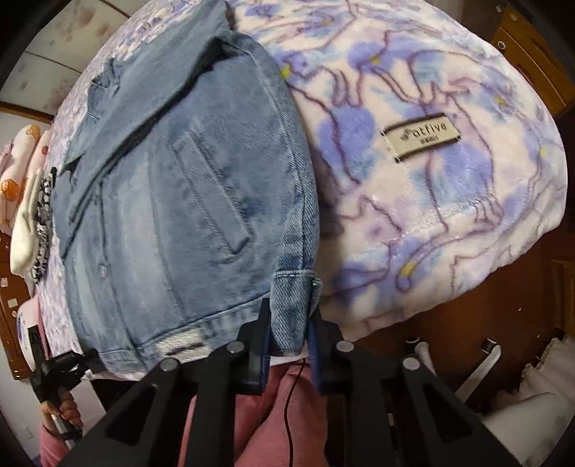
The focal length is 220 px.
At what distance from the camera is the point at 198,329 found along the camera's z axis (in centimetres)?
17.0

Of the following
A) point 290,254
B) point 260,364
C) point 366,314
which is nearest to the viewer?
point 260,364

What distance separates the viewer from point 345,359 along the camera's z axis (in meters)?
0.073

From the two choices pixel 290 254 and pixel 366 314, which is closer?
pixel 290 254

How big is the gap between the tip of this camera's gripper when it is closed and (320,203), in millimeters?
68

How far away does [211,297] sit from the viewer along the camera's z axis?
6.60 inches

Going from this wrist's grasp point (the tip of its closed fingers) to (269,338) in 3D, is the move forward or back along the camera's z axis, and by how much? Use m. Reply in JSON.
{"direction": "back", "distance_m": 0.036}

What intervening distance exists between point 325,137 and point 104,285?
313 mm

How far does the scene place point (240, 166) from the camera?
0.155m

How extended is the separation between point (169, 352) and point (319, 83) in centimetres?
27.2

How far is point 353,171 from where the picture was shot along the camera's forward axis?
0.428 feet

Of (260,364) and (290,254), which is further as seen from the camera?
(290,254)

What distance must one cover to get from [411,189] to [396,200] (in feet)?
0.045

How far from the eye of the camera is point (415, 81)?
0.108m

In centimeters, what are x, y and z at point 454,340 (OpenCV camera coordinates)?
(61.8, 34.9, 58.8)

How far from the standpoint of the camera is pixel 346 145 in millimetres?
130

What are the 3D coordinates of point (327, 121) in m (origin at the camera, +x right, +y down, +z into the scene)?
(0.027, -0.086, 0.132)

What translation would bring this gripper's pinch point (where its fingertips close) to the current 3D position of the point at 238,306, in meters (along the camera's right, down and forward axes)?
(-0.039, 0.009, 0.032)

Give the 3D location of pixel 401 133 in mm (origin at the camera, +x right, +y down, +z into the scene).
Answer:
(75, -75, 118)

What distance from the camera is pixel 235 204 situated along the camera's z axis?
15.8cm

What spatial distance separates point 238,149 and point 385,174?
0.109 m

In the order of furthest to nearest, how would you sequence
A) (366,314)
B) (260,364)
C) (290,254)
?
(366,314)
(290,254)
(260,364)

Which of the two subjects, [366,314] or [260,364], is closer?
[260,364]

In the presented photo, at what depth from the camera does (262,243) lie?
154mm

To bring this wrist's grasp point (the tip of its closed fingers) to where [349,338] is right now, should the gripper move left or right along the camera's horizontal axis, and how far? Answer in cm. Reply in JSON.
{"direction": "right", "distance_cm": 4.4}

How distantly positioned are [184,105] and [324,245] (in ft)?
0.663

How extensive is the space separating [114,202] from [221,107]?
0.595ft
